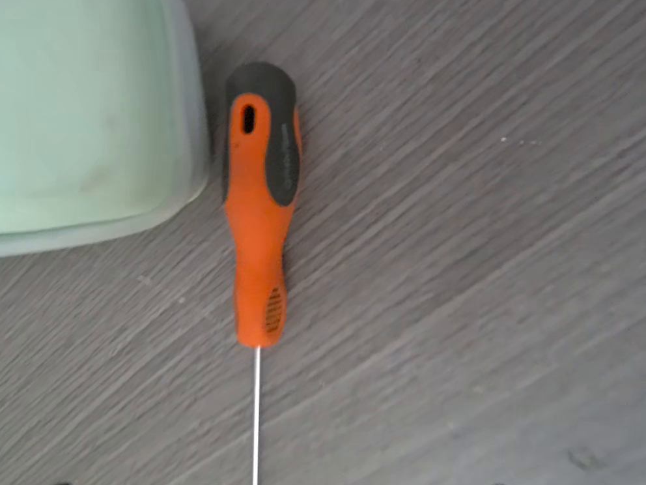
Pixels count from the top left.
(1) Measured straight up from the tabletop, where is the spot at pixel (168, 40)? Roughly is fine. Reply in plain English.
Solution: Relative to the tabletop, the height of the spot at pixel (168, 40) is 30 millimeters.
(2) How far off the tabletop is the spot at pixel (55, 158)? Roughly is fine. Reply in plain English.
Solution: Measured up from the tabletop, the spot at pixel (55, 158) is at 45 millimeters.
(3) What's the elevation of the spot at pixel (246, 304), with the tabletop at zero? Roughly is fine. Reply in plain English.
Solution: Relative to the tabletop, the height of the spot at pixel (246, 304) is 17 millimeters.
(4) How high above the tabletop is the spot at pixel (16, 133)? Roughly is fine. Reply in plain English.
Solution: Relative to the tabletop, the height of the spot at pixel (16, 133) is 45 millimeters.
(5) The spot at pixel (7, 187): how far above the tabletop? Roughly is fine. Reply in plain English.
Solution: Relative to the tabletop, the height of the spot at pixel (7, 187) is 43 millimeters.
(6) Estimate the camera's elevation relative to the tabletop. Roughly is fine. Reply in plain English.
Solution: The camera is 152 millimeters above the tabletop.
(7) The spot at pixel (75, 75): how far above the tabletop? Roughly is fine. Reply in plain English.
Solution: Relative to the tabletop, the height of the spot at pixel (75, 75) is 46 millimeters.
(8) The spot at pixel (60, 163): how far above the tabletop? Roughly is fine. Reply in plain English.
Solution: Relative to the tabletop, the height of the spot at pixel (60, 163) is 44 millimeters.
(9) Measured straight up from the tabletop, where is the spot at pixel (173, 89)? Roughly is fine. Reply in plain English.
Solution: Measured up from the tabletop, the spot at pixel (173, 89) is at 31 millimeters.
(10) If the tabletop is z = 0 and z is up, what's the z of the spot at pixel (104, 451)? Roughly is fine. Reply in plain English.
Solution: Measured up from the tabletop, the spot at pixel (104, 451) is at 0 millimeters.
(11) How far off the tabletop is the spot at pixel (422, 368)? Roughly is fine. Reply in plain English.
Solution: The spot at pixel (422, 368) is 0 millimeters above the tabletop.
